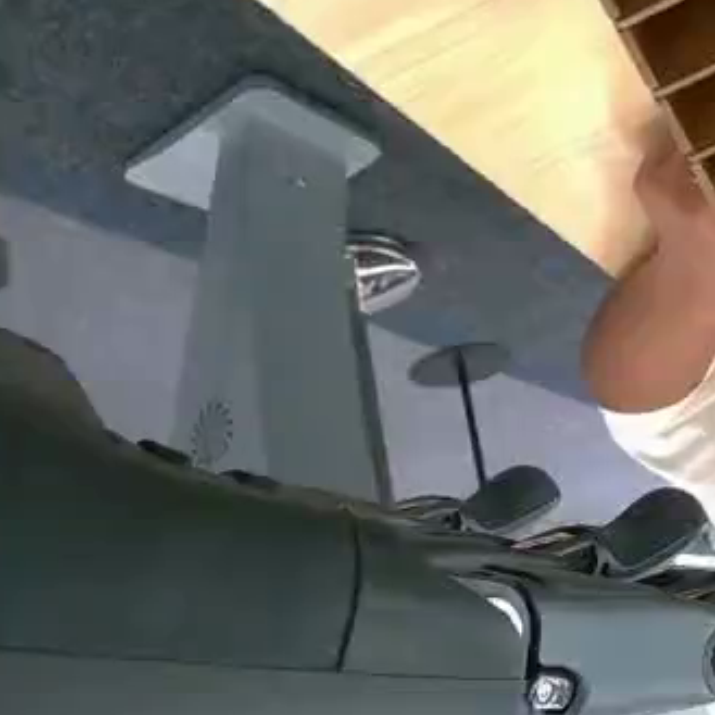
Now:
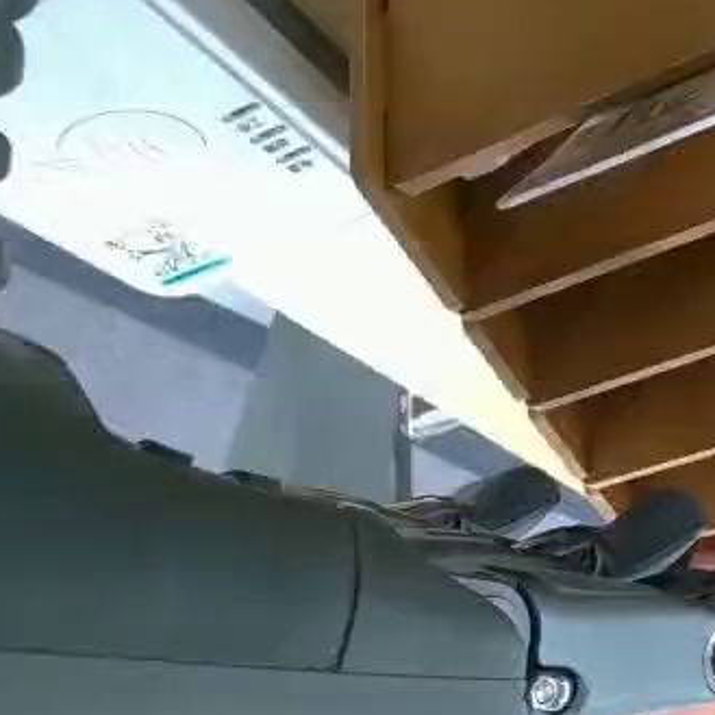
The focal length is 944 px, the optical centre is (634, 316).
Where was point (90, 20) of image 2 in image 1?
out of view
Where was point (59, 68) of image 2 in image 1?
out of view
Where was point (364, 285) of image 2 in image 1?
out of view
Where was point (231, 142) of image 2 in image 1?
out of view
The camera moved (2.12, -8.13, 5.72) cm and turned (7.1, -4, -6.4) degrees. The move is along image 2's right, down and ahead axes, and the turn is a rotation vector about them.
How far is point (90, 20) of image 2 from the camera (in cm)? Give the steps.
In image 1: out of view, so can't triangulate
Depth by eye ≈ 17.5 cm
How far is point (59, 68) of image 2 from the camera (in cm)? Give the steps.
In image 1: out of view, so can't triangulate
Depth by eye ≈ 18.3 cm
